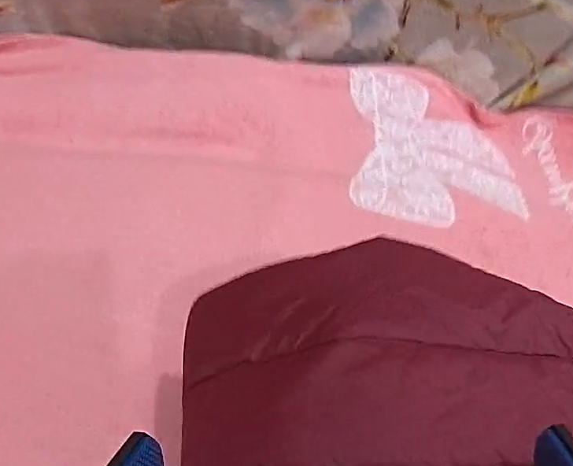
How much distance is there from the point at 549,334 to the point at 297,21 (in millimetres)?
506

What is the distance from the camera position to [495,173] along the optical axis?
545mm

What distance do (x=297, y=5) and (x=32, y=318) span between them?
462 mm

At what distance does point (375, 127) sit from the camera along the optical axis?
21.77 inches

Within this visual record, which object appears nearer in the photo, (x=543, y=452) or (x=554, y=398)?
(x=543, y=452)

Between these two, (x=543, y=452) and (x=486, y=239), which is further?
(x=486, y=239)

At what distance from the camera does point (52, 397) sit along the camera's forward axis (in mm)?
266

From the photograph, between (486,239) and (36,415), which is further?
(486,239)

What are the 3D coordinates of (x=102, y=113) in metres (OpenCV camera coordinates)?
(-0.210, -0.138, 0.513)

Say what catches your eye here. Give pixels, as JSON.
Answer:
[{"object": "dark maroon quilted jacket", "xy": [385, 459]}]

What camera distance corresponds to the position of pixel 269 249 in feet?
1.281

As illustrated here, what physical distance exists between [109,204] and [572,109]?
2.069 feet

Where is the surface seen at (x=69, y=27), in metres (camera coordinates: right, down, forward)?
(-0.298, -0.283, 0.571)

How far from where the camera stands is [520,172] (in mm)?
575

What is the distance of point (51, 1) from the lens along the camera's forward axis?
1.749 feet

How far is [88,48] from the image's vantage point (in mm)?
574

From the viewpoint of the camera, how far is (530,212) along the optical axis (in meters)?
0.497

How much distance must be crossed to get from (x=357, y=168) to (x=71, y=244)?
11.49 inches
